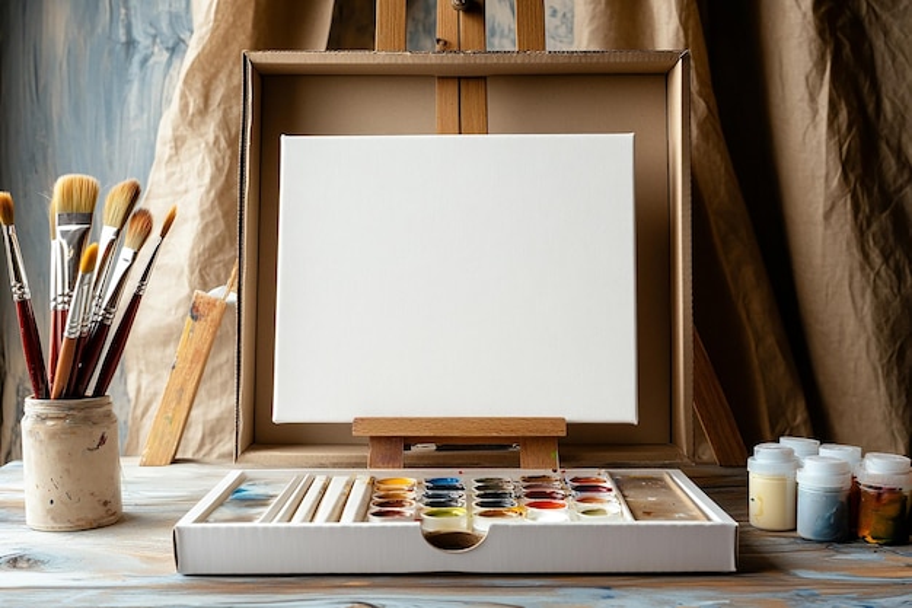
Question: The spot at pixel [372, 327] vs the white paint box at [423, 556], which is nearer the lens?
A: the spot at pixel [372, 327]
B: the white paint box at [423, 556]
Answer: B

Question: depth of the paint-stained jar at [70, 464]
A: 57.2 cm
B: 105.8 cm
Answer: B

Question: What distance separates the watercolor paint set at [453, 525] from the paint-stained jar at [70, 464]?
A: 42.6 cm
B: 29.3 cm
Answer: B

Question: Looking at this photo, what's the depth of the white jar lid at [825, 473]?
A: 103.4 cm
B: 155.9 cm
Answer: A

Question: What's the camera depth reading for the watercolor paint set at [453, 525]?
A: 23.0 cm
B: 100.2 cm
C: 48.1 cm
Answer: B

